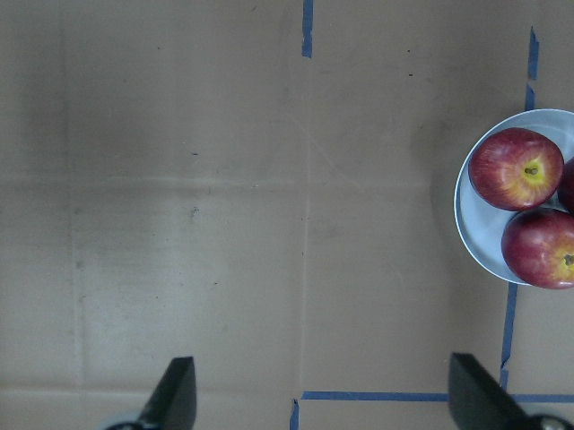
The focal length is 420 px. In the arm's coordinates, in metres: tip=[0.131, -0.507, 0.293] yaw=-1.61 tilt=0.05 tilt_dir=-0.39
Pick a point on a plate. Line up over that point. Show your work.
Plate: pixel (481, 223)
Going straight down, the gripper lands at: (297, 254)
Offset right in the picture ~ 0.196 m
Offset up in the picture ~ 0.030 m
Picture right, in the arm's axes = (cos(yaw), sin(yaw)) = (cos(-1.61), sin(-1.61)) = (-0.039, -0.999)
Picture up, in the arm's axes = (-sin(yaw), cos(yaw)) = (0.999, -0.039)
Move = offset right * picture right + offset up * picture up = 0.196 * (-0.039, -0.999) + 0.030 * (0.999, -0.039) = (0.022, -0.197) m
Target = tip + move = (0.131, -0.507) + (0.022, -0.197) = (0.153, -0.704) m
Length of the move = sqrt(0.022**2 + (-0.197)**2) = 0.198 m
Already lined up (within 0.02 m)? 0.198 >= 0.02, so no
